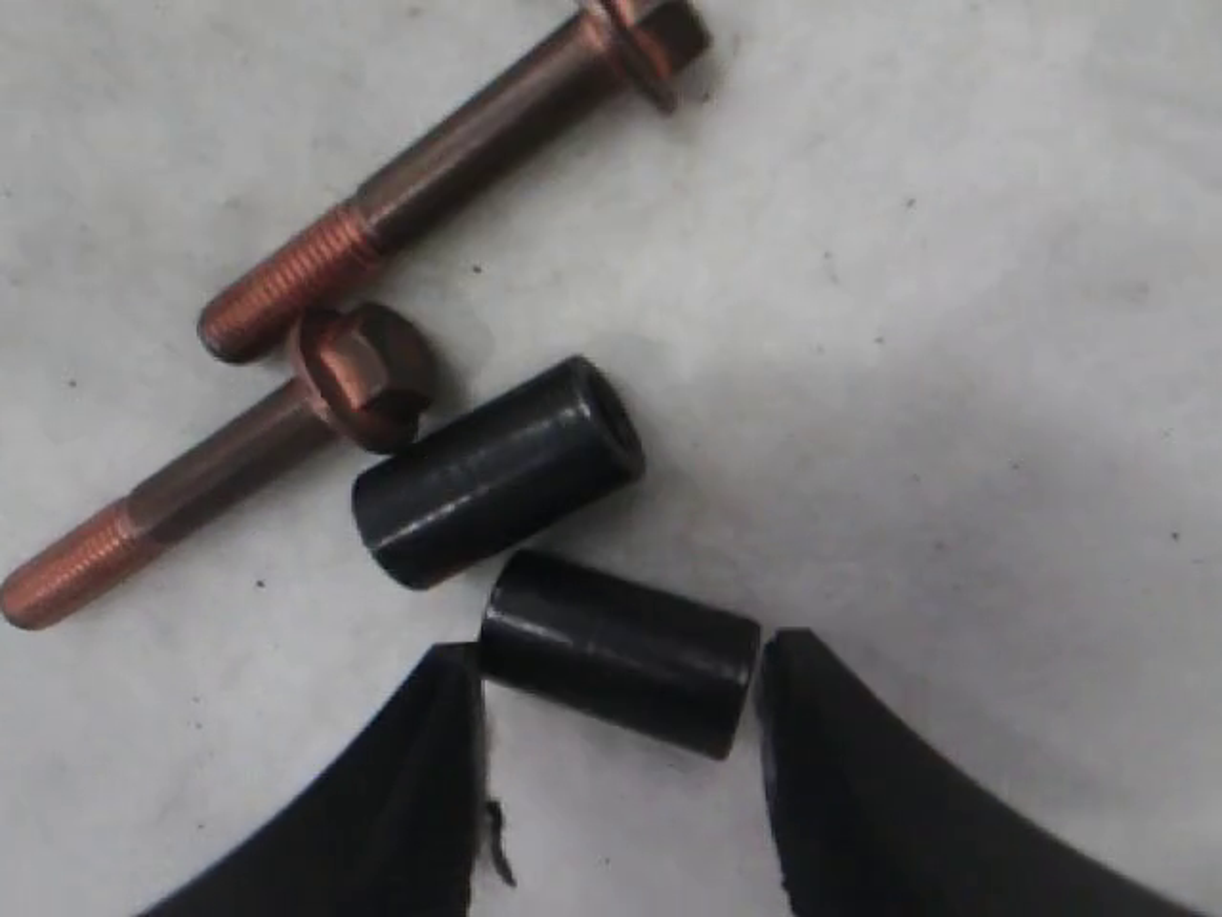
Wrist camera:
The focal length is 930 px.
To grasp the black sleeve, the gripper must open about 1.8cm.
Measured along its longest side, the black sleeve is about 3.5cm.
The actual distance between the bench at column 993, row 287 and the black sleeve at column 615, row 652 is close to 6.5cm.
